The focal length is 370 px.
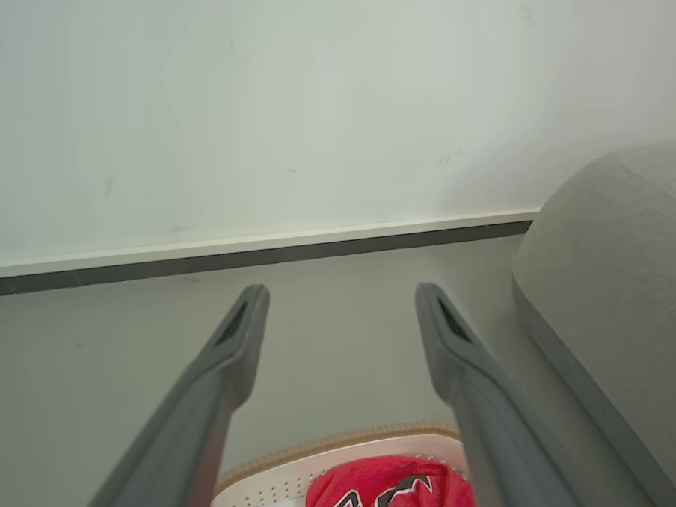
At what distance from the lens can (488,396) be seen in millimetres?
69

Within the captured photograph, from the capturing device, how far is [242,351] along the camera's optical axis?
0.267 ft

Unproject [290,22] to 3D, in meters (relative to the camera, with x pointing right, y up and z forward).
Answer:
(-0.060, 0.294, 0.464)

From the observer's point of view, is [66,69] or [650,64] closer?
[66,69]

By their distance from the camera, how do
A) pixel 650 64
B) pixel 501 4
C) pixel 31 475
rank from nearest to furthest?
pixel 31 475 < pixel 501 4 < pixel 650 64

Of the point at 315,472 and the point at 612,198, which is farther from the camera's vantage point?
the point at 612,198

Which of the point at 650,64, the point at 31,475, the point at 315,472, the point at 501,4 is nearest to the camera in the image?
the point at 315,472

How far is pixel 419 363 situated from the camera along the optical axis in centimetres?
57.4

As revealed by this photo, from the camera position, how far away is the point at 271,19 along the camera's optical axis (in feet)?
1.496

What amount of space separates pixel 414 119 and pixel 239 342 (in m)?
0.589

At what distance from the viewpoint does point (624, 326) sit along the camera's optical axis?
40.7 cm

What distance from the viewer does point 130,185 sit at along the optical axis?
542mm

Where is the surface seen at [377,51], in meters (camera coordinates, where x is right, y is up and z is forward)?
(0.055, 0.284, 0.514)

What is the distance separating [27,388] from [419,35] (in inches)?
29.28

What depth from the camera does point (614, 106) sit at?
687 mm

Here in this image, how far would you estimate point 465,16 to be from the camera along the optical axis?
0.513 metres

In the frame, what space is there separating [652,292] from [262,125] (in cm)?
52.7

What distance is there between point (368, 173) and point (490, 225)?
13.54 inches

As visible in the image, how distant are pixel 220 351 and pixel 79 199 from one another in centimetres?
58.9

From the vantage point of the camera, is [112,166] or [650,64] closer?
[112,166]

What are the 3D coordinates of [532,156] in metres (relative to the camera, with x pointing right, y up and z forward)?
(0.382, 0.191, 0.716)

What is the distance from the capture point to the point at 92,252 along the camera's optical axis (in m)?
0.595

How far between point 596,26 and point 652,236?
399mm
